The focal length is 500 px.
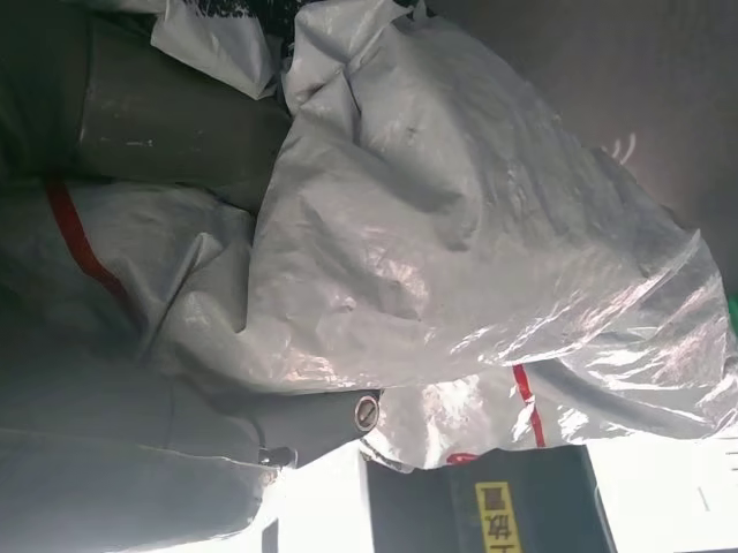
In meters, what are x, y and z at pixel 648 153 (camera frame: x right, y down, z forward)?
(0.126, -0.056, 0.234)

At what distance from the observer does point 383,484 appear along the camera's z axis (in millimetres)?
292

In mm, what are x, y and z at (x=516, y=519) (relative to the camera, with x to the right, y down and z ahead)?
(86, 144, 297)

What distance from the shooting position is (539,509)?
0.303 metres

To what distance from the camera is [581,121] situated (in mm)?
210

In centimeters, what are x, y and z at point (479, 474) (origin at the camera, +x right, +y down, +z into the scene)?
(6.6, 12.1, 30.6)

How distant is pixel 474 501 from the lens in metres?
0.298

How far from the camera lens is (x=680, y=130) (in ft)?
0.744

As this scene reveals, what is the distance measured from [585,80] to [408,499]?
234 mm

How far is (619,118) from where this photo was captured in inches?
8.38

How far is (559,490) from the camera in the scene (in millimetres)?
311

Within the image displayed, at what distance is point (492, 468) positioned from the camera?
1.015 feet

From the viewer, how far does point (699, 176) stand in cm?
25.7
